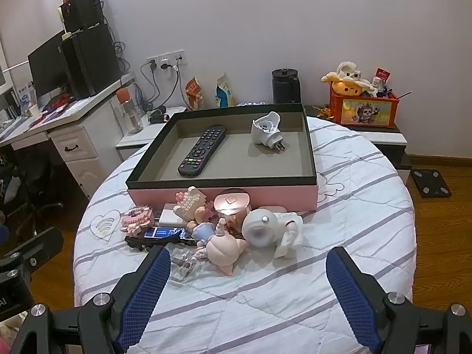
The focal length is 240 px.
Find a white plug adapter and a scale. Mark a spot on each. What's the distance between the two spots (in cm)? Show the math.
White plug adapter: at (266, 132), depth ≈ 42.1 cm
Scale: at (431, 183), depth ≈ 123.0 cm
Offset in the image plane ≈ 114.3 cm
Depth offset = 123.0 - 42.1 = 80.9 cm
Distance = √(offset in the image plane² + depth offset²) = √(114.3² + 80.9²) = 140.0 cm
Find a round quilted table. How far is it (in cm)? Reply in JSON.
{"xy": [263, 295], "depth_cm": 24.5}
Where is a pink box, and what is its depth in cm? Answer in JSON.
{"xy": [224, 197], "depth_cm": 30.4}
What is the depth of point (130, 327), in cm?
6.6
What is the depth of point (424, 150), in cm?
132.0
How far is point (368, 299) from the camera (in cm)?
7.1
